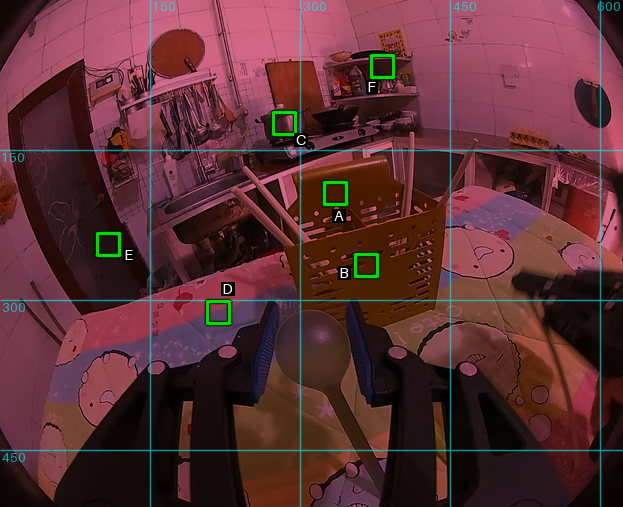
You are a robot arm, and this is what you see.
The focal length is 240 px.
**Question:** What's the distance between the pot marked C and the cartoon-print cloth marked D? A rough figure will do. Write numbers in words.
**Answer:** Forty-five inches.

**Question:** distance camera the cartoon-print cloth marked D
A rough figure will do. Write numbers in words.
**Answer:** Twelve inches.

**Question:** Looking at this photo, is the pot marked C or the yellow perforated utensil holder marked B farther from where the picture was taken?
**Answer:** The pot.

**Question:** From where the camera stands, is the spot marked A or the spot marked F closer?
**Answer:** The spot marked A.

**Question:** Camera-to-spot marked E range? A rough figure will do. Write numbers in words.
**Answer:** Forty-three inches.

